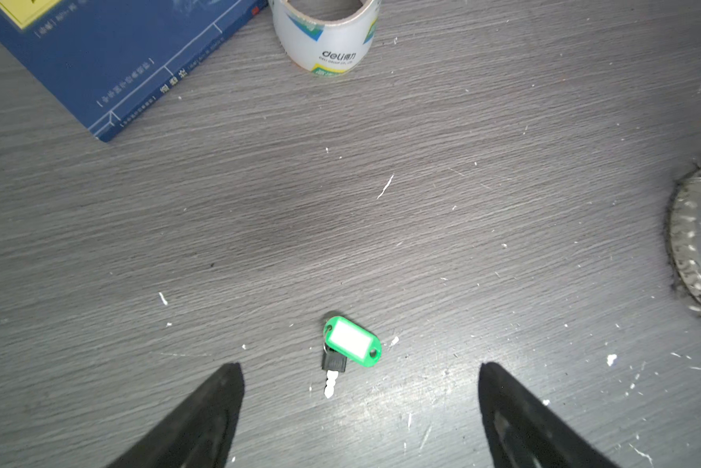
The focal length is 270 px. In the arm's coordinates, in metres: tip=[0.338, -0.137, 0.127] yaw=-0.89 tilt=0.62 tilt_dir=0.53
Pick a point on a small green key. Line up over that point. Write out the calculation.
Small green key: at (346, 336)
Going straight down, the gripper lands at: (339, 322)
Error right in the image ~ 0.005 m
Error up in the image ~ -0.010 m
Image right, in the arm's axes = (cos(yaw), sin(yaw)) = (cos(-0.89), sin(-0.89)) = (0.629, -0.777)
Image up, in the arm's axes = (-sin(yaw), cos(yaw)) = (0.777, 0.629)
Move = error right * image right + error up * image up = 0.005 * (0.629, -0.777) + (-0.010) * (0.777, 0.629) = (-0.005, -0.010) m
New position = tip + move = (0.338, -0.137) + (-0.005, -0.010) = (0.333, -0.147) m
Length of the move = sqrt((-0.005)**2 + (-0.010)**2) = 0.011 m
Lined up already (within 0.02 m)? 0.011 < 0.02, so yes
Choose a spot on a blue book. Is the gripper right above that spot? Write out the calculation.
Blue book: at (108, 53)
Going straight down, the gripper lands at: (339, 322)
Error right in the image ~ -0.171 m
Error up in the image ~ 0.185 m
Image right, in the arm's axes = (cos(yaw), sin(yaw)) = (cos(-0.89), sin(-0.89)) = (0.629, -0.777)
Image up, in the arm's axes = (-sin(yaw), cos(yaw)) = (0.777, 0.629)
Move = error right * image right + error up * image up = -0.171 * (0.629, -0.777) + 0.185 * (0.777, 0.629) = (0.036, 0.249) m
New position = tip + move = (0.338, -0.137) + (0.036, 0.249) = (0.374, 0.112) m
Length of the move = sqrt(0.036**2 + 0.249**2) = 0.252 m
Lined up (within 0.02 m)? 0.252 >= 0.02, so no
